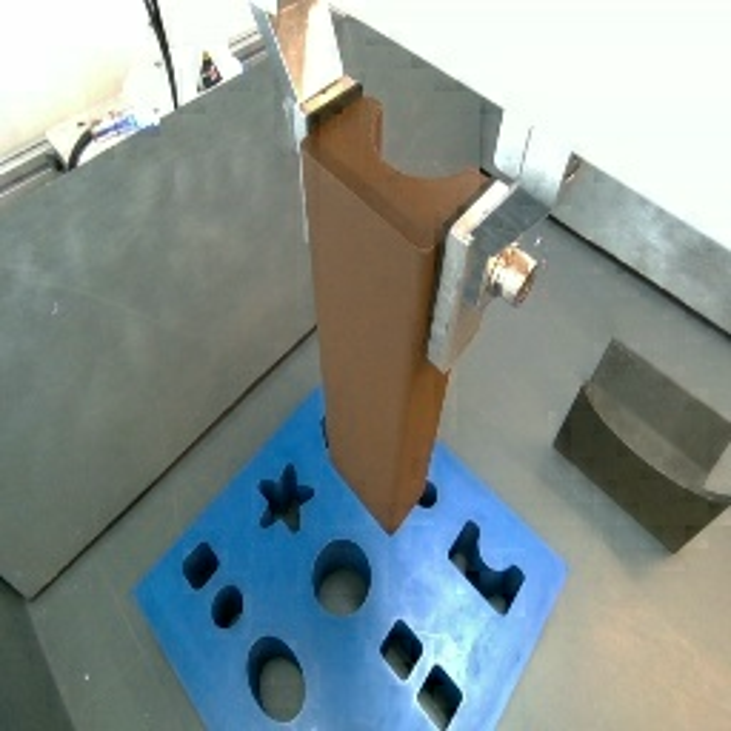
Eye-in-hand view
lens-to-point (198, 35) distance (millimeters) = 648
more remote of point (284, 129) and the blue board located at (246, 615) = point (284, 129)
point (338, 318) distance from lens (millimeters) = 156
